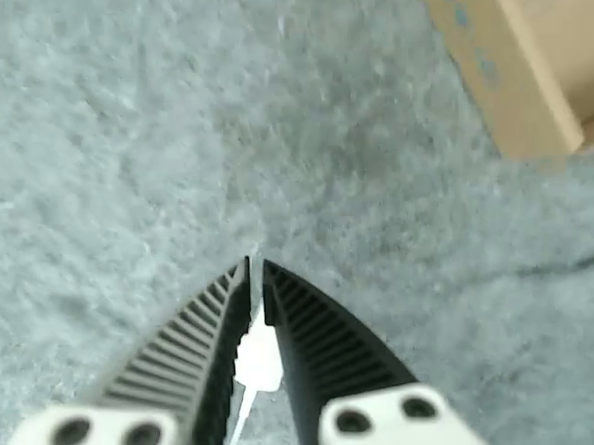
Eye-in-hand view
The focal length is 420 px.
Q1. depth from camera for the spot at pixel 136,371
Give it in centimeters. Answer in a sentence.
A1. The spot at pixel 136,371 has a depth from the camera of 8.7 centimeters.

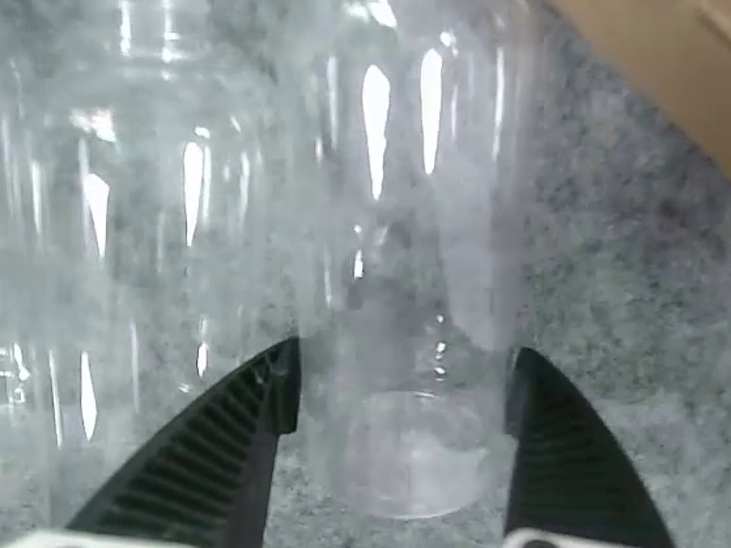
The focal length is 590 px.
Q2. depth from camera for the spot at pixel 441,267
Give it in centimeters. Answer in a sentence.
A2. The spot at pixel 441,267 has a depth from the camera of 12.7 centimeters.

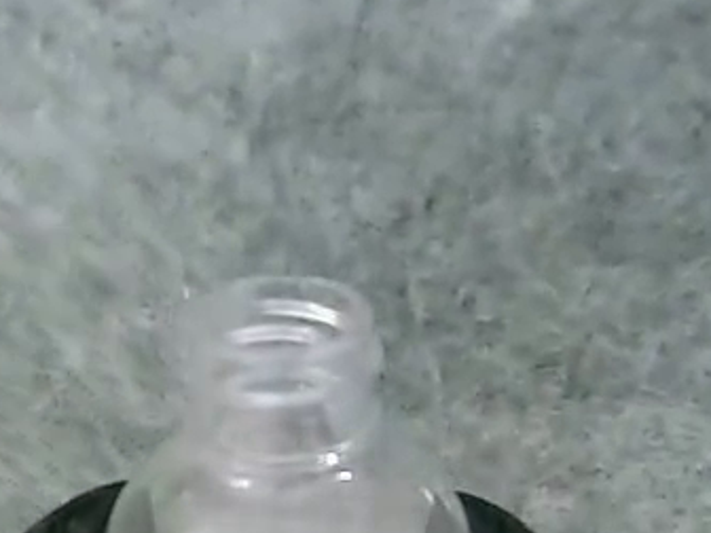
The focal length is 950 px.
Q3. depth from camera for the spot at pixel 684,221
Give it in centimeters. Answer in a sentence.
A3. The spot at pixel 684,221 has a depth from the camera of 12.4 centimeters.

